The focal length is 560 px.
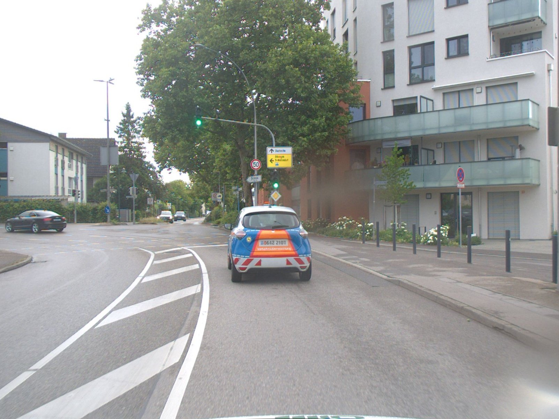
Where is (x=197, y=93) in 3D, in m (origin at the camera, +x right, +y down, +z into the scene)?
(-4.55, -6.14, 31.44)

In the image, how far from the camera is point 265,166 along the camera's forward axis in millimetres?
32263

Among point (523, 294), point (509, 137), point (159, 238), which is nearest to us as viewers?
point (523, 294)

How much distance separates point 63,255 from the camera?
21497 mm

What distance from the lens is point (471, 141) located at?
107 feet

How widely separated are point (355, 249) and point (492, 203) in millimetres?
15630

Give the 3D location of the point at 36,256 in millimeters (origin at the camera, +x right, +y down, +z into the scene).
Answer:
(-9228, 1699, 21637)

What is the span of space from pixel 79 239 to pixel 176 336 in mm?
24700

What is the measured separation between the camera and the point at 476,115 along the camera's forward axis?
30358 mm

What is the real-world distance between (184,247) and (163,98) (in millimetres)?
11380

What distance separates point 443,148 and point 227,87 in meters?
13.2

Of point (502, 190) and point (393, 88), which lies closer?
point (502, 190)

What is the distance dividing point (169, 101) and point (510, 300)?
83.4 feet

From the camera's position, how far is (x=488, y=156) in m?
31.5

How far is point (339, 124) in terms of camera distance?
31.8 m

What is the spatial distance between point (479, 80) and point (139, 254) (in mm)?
21823

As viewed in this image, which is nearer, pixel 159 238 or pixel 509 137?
pixel 159 238

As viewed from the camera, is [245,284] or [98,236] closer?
[245,284]

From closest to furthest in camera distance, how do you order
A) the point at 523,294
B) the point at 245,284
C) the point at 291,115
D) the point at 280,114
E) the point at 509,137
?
1. the point at 523,294
2. the point at 245,284
3. the point at 509,137
4. the point at 291,115
5. the point at 280,114

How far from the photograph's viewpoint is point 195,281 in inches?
477

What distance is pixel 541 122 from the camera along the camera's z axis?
30190 millimetres

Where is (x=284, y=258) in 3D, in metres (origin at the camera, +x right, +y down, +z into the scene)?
(0.10, 0.92, 11.12)

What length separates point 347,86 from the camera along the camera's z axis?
3204 cm
